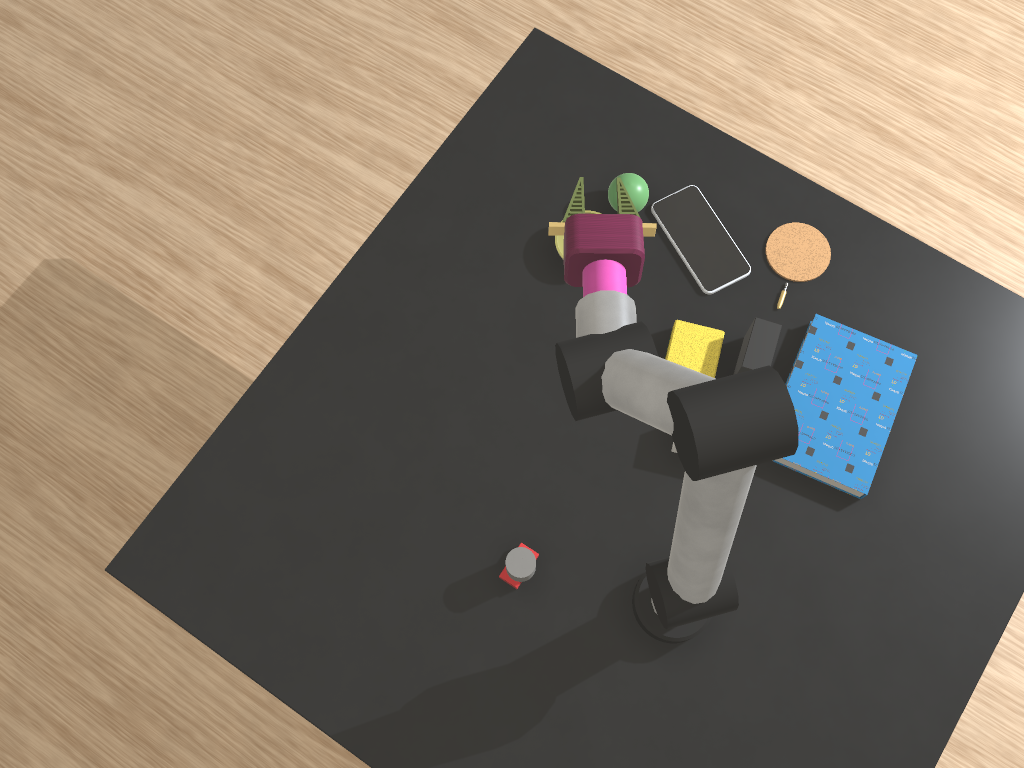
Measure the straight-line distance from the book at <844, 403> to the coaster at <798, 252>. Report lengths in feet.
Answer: 0.8
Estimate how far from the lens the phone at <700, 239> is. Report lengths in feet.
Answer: 4.6
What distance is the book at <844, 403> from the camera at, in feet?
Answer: 4.3
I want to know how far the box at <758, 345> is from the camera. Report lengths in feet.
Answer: 4.3
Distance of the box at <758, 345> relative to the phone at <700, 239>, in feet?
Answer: 0.6
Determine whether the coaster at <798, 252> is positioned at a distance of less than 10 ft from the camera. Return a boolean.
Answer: true
